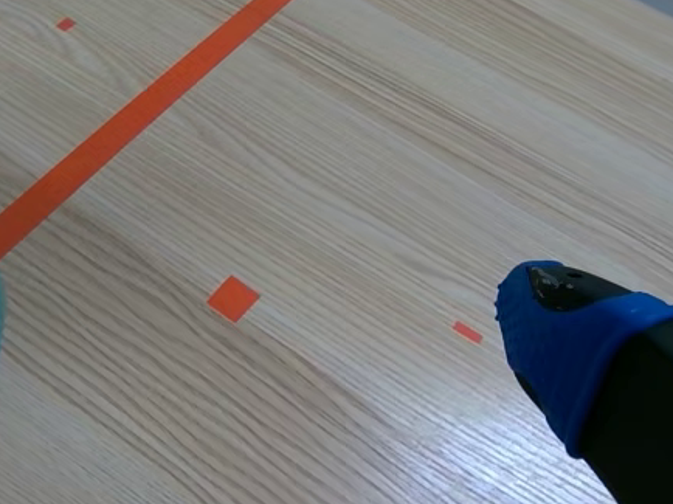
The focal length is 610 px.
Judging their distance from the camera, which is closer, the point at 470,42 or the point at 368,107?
the point at 368,107

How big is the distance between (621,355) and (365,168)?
277mm

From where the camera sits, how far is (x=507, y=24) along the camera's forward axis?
0.44 metres

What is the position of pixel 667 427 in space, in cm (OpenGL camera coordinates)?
(4.3, -2.3, -7.9)

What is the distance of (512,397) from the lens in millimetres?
302

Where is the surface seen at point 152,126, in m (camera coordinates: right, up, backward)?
(-0.106, 0.072, -0.345)

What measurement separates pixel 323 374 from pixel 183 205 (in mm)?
117

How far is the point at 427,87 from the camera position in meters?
0.40

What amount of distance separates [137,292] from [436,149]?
0.20m

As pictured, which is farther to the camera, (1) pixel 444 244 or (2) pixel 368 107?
(2) pixel 368 107

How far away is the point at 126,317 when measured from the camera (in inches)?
11.31

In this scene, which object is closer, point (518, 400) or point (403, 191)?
point (518, 400)

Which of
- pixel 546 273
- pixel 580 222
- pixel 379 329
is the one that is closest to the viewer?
pixel 546 273

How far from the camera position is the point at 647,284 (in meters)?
0.35

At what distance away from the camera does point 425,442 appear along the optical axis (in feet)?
0.93

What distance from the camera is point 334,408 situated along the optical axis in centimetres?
28.4

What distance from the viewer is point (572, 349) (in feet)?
0.31

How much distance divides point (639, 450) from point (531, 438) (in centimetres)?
22.4

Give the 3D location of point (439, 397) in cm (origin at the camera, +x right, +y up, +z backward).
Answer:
(5.0, -7.1, -29.5)

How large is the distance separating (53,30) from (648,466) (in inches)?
15.58

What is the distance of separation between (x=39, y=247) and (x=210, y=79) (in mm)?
145

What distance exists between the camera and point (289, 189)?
340 millimetres

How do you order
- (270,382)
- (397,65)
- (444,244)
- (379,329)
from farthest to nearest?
(397,65), (444,244), (379,329), (270,382)
